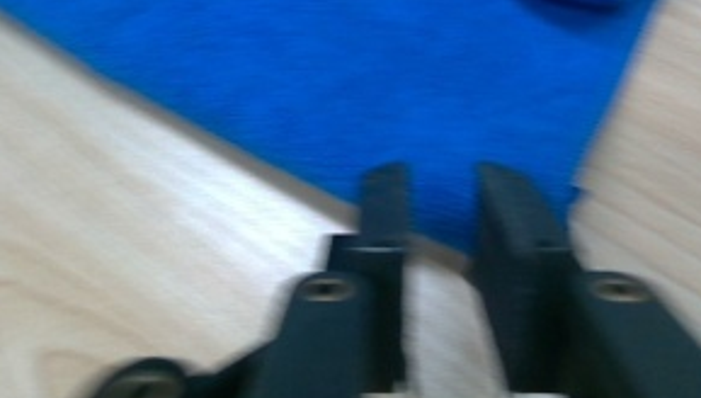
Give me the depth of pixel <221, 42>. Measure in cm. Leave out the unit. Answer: 18.2
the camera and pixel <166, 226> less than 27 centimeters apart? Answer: yes
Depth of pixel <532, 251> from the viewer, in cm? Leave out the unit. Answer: 7.2
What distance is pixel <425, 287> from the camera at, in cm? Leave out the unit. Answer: 13.3
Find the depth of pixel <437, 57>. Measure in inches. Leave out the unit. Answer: 6.7
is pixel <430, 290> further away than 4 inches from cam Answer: yes
